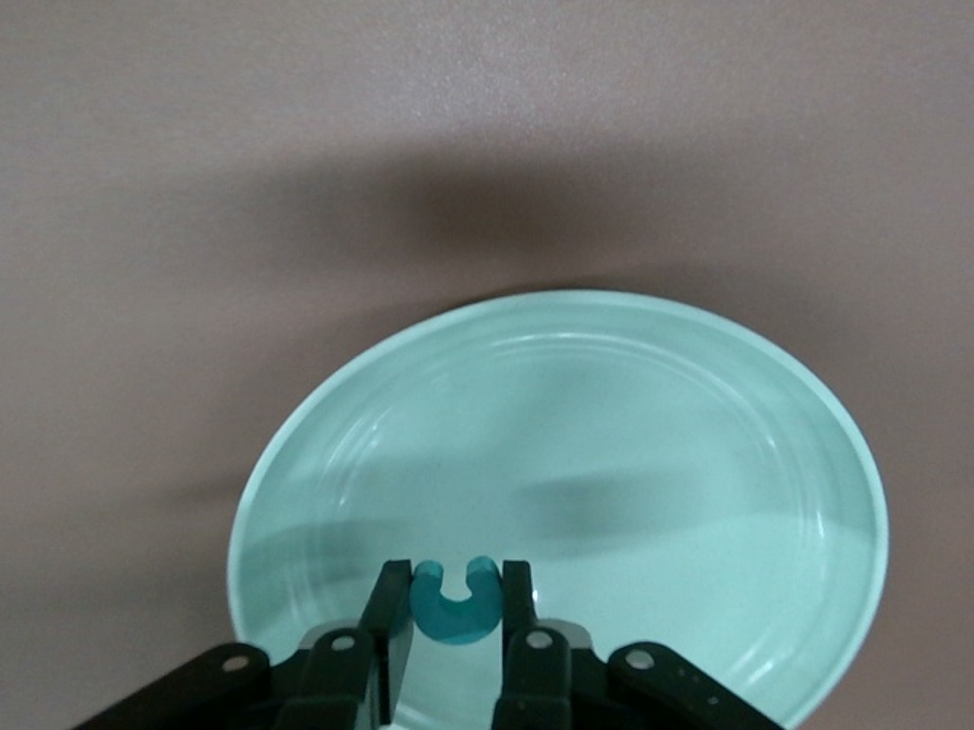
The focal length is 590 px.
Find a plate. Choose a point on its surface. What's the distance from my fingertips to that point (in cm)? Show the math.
Where the fingertips would meet: pixel (454, 594), depth ~ 16.4 cm
Plate: pixel (624, 441), depth ~ 18.2 cm
Ahead = object depth - fingertip depth = 18.2 - 16.4 = 1.8 cm
Right of the fingertips ~ 5.1 cm
Down from the fingertips ~ -4.1 cm
Total distance = sqrt(ahead**2 + right**2 + down**2) = sqrt(1.8**2 + 5.1**2 + (-4.1)**2) = 6.8 cm
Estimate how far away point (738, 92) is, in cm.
15.4
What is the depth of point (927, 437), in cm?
19.3
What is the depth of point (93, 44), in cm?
14.4
